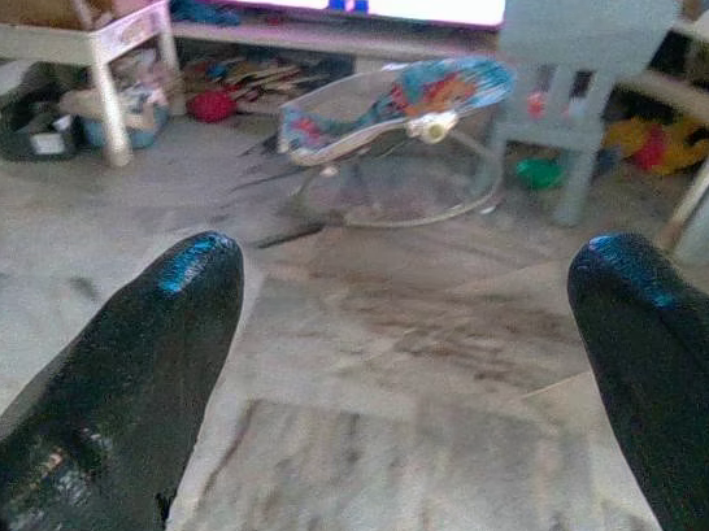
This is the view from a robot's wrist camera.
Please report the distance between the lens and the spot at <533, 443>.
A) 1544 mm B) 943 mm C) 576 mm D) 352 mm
B)
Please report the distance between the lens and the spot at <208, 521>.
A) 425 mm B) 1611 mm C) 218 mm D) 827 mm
D)
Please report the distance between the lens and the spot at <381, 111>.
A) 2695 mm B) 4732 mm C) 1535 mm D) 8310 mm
C)
